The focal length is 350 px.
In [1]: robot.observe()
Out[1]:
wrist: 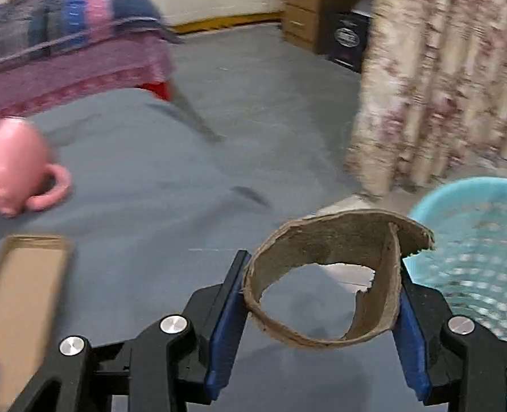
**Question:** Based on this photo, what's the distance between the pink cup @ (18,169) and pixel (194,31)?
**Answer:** 2.508 metres.

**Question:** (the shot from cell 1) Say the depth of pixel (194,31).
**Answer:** 2.417 metres.

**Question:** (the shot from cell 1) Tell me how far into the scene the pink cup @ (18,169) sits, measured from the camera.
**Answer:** 0.272 metres.

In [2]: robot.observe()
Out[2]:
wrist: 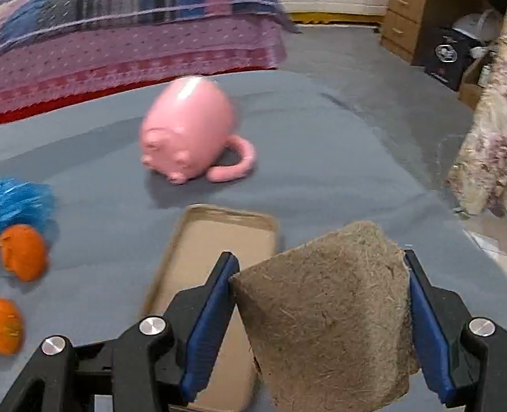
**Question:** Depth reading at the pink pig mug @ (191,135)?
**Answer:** 0.279 metres.

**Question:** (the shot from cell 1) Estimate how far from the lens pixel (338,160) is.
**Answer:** 1.186 metres.

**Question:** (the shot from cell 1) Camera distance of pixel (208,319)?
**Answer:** 0.086 metres.

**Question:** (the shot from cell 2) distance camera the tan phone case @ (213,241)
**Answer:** 0.256 metres.

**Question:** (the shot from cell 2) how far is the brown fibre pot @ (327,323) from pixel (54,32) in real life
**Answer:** 1.204 metres.

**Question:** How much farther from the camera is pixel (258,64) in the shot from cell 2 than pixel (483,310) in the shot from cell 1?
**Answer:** 0.750 metres.

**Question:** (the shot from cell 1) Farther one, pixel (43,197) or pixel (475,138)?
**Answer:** Pixel (475,138).

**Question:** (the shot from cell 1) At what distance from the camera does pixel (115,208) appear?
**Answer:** 0.290 metres.

